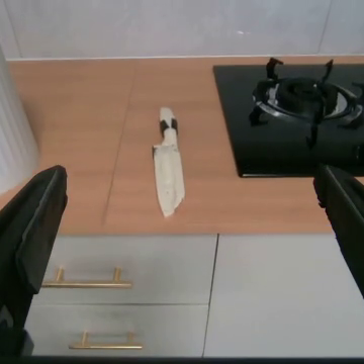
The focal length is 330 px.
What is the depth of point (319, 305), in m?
0.632
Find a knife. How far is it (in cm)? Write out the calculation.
Position in the image: (169, 174)
Opposite edges: (154, 163), (181, 160)
Span in pixels = √((181 − 154)² + (163 − 160)²) = 27 px
Physical span ≈ 4.2 cm
Depth = focal length × physical span ÷ span in pixels = 330 × 4.2 ÷ 27 = 51.3 cm
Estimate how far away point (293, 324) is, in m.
0.703
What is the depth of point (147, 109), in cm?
66.0
